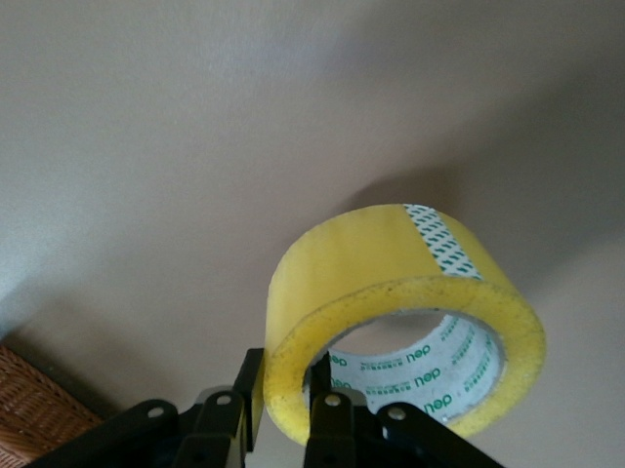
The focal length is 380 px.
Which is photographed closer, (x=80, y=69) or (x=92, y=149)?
(x=80, y=69)

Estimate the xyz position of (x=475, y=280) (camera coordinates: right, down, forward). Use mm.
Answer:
(51, 14, 120)

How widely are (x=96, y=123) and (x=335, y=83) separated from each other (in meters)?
0.144

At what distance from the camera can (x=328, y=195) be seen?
0.213 m

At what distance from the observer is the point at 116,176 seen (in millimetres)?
236

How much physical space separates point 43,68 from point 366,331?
0.248 meters

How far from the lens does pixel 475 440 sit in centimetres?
29.5

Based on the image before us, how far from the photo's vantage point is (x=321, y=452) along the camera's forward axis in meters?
0.088

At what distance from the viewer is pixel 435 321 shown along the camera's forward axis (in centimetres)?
23.6

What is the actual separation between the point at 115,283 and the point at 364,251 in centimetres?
22.6

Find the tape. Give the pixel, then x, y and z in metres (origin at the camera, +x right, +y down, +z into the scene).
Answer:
(391, 283), at (0.024, 0.015, 0.119)

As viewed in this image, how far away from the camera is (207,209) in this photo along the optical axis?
23.4 cm

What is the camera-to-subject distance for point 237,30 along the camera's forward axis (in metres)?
0.178

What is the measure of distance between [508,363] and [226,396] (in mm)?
102

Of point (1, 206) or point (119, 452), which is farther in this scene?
point (1, 206)

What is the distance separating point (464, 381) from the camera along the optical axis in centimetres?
16.7

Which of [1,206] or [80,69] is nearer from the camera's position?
[80,69]

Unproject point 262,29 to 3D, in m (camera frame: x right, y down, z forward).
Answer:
(-0.025, -0.097, 0.176)
